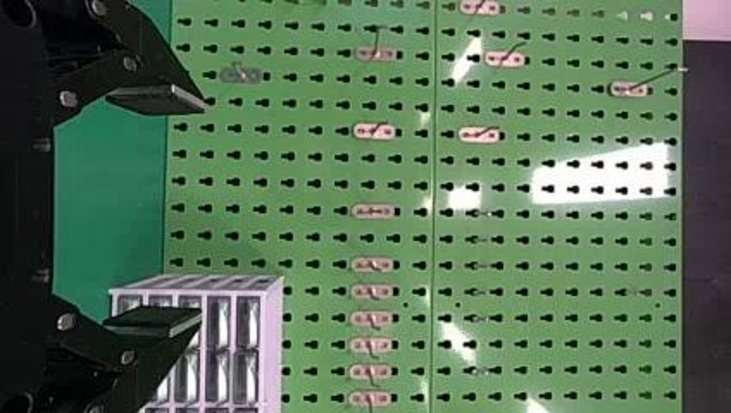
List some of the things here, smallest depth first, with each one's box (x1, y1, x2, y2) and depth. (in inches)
- white plastic drawer cabinet: [110, 274, 283, 413], 19.7 in
- gray pegboard hook: [219, 62, 262, 84], 23.7 in
- green metal pegboard: [166, 0, 681, 413], 24.1 in

